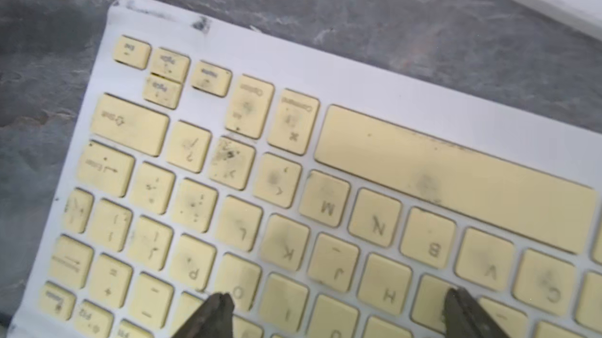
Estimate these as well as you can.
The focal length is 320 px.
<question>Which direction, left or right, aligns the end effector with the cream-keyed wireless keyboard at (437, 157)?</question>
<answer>right</answer>
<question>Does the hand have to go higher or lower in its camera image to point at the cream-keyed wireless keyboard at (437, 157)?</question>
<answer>up</answer>
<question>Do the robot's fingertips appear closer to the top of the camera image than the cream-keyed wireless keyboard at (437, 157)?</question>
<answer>no</answer>
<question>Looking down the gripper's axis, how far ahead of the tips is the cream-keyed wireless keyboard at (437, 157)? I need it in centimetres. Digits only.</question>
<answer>2.3</answer>
